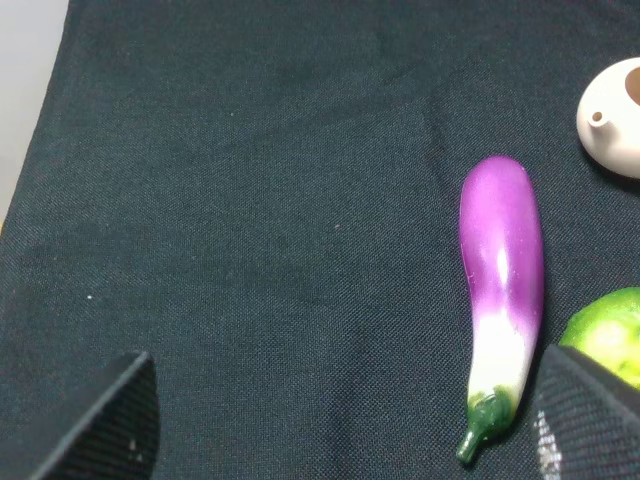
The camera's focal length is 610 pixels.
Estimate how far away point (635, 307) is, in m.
0.33
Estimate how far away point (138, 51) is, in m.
0.52
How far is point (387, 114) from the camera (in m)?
0.47
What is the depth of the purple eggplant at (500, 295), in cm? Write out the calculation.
Actual size ≈ 17.8 cm
Edge pixels: (499, 433), (502, 157)
Apparent size = √((502 − 499)² + (433 − 157)²) = 276 px
Distance = focal length × actual size ÷ apparent size = 610 × 17.8 ÷ 276 = 39.3 cm
